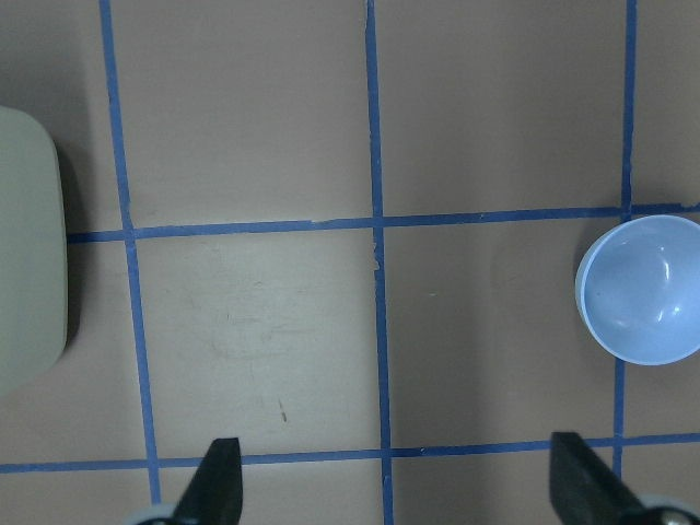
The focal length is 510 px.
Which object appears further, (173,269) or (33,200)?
(173,269)

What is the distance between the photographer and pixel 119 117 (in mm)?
475

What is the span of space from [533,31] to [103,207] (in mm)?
436

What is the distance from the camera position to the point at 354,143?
1.574ft

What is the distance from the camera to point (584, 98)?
18.73 inches

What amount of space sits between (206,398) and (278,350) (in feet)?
0.295

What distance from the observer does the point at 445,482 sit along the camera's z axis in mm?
529

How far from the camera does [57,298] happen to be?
46.6cm

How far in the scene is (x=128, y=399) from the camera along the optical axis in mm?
514

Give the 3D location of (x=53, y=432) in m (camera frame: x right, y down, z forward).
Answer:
(-0.307, 0.172, 0.519)

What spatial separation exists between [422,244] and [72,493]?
446 millimetres

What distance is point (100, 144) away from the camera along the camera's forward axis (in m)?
0.478

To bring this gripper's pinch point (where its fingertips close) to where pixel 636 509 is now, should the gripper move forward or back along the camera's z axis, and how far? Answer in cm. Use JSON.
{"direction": "back", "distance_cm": 5.1}

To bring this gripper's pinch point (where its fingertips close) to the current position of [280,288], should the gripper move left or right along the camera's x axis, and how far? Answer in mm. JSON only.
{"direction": "left", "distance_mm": 83}

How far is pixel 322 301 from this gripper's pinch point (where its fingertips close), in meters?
0.344

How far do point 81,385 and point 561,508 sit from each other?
0.503 metres

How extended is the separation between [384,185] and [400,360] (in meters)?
0.175

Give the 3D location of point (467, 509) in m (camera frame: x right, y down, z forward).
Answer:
(0.121, 0.258, 0.534)

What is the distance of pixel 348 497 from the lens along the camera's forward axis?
0.531m

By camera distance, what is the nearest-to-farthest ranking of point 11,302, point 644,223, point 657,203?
point 11,302 → point 644,223 → point 657,203

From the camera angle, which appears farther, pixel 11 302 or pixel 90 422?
pixel 90 422

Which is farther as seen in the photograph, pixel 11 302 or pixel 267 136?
pixel 267 136

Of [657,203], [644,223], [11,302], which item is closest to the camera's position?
[11,302]

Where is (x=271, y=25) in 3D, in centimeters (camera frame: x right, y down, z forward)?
(-7.4, -21.9, 46.4)

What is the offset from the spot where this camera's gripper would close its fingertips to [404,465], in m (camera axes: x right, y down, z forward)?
(0.041, 0.151, 0.366)

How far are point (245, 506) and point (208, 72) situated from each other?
0.437 meters

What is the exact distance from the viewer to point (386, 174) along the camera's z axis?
0.484m
